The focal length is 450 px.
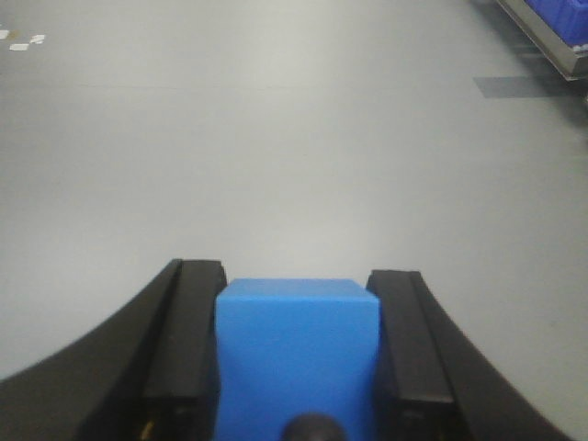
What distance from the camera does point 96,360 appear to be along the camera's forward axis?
0.241ft

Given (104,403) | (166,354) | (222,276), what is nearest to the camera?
(104,403)

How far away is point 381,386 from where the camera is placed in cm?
8.5

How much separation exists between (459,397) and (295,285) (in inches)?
1.70

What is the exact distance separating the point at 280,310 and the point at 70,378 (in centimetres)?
4.0

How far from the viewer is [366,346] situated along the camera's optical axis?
0.09 m

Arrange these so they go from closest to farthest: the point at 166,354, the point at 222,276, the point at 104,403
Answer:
the point at 104,403
the point at 166,354
the point at 222,276

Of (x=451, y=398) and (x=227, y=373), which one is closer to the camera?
(x=451, y=398)

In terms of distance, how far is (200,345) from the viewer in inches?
3.34

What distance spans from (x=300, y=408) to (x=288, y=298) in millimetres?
22

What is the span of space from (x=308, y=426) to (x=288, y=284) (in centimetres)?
3.0

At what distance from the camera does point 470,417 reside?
66 mm

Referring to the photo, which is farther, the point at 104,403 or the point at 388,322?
the point at 388,322

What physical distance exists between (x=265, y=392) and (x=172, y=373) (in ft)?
0.07

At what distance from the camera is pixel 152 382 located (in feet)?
0.25

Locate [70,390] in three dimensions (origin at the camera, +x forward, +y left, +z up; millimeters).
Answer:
(65, 30, -27)

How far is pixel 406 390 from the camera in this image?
0.07m

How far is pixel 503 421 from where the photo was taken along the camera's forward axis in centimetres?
6.5

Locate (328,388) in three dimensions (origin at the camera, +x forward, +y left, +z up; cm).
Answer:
(9.3, -0.9, -3.8)

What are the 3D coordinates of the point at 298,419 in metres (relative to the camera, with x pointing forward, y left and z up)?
(0.091, -0.003, -0.044)

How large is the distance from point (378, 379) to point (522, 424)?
2.9cm

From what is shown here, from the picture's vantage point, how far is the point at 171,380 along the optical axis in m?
0.08

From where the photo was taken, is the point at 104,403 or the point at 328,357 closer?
the point at 104,403
